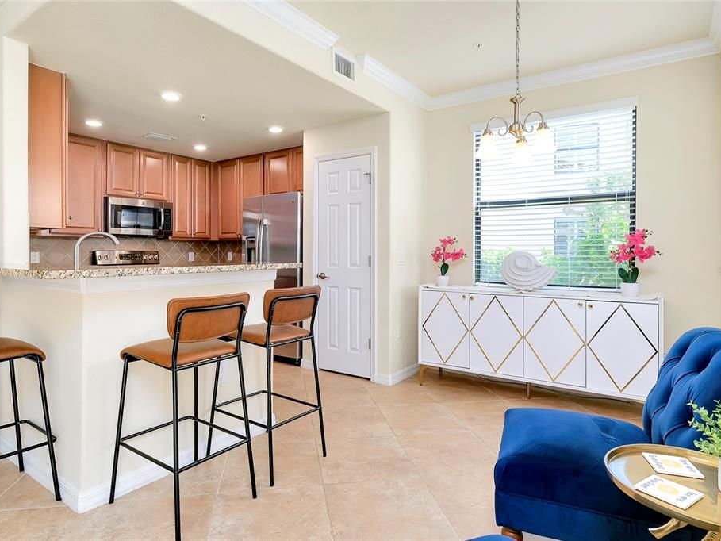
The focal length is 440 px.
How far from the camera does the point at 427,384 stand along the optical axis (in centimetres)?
401

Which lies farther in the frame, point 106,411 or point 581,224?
point 581,224

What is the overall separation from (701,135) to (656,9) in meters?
0.98

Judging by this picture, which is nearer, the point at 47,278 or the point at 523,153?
the point at 47,278

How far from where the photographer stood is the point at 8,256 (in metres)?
2.49

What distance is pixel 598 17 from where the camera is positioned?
2.85m

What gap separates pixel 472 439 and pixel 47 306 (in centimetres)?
251

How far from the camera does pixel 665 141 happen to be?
10.9 ft

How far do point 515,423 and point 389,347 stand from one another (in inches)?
85.7

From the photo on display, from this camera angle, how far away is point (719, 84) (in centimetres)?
314

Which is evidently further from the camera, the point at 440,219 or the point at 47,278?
the point at 440,219

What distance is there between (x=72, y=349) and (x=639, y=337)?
134 inches

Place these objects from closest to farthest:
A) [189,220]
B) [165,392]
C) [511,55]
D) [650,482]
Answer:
[650,482]
[165,392]
[511,55]
[189,220]

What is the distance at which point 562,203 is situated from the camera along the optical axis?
3.75 metres

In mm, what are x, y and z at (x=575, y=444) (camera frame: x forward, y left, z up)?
(1571, -763, -617)

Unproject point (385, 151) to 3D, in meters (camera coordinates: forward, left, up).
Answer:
(3.95, -0.23, 1.06)

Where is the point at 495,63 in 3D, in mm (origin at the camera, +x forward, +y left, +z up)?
(3536, -1079, 1653)

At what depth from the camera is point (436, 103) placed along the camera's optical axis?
4334mm

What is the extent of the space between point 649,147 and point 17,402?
4.43 meters

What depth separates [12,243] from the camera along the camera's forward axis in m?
2.50

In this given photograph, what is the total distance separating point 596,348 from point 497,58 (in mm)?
2315

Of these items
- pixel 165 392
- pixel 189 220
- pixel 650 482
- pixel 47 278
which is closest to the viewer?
pixel 650 482

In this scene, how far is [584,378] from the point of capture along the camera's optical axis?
3.25m
